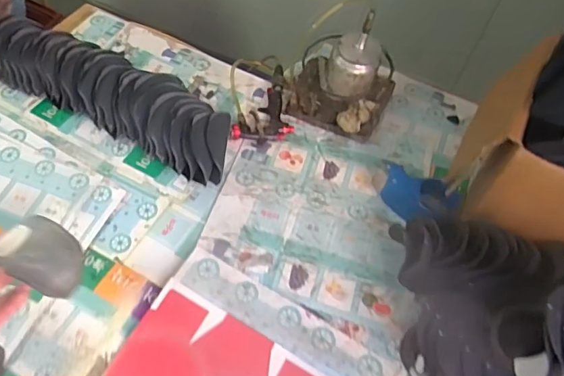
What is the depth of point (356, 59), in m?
0.939
